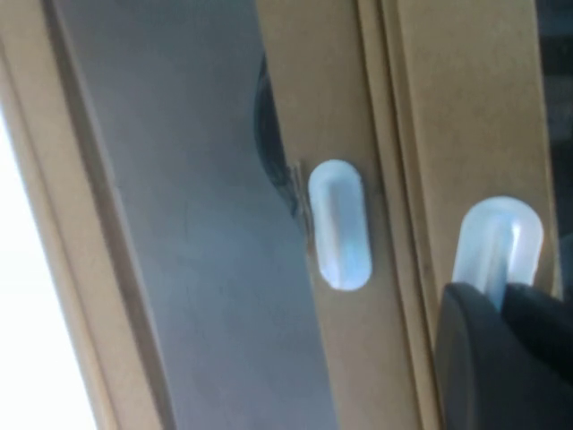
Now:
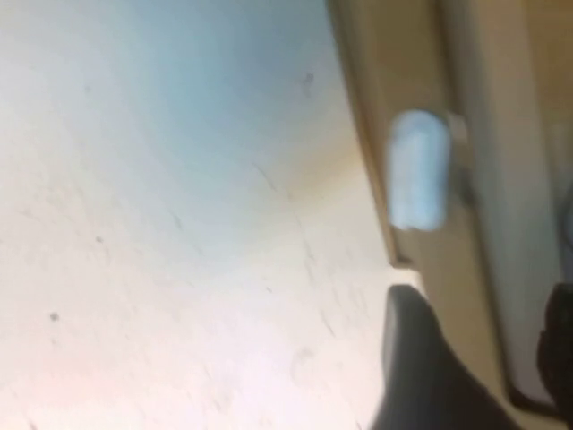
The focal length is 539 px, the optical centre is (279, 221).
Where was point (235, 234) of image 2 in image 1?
out of view
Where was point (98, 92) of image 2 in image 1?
out of view
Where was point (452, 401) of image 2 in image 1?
on the gripper
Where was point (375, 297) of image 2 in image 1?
out of view
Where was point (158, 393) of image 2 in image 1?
out of view
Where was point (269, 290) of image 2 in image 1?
out of view
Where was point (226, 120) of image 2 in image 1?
out of view
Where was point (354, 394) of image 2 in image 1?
out of view
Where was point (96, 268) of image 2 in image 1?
out of view
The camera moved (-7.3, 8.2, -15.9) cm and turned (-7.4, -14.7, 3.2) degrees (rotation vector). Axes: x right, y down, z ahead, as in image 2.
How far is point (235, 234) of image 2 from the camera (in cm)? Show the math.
Same point in image 1: out of view, so can't triangulate
Depth by eye ~ 30.5 cm
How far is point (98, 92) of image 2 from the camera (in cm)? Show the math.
Same point in image 1: out of view, so can't triangulate
Depth by eye ~ 24.6 cm
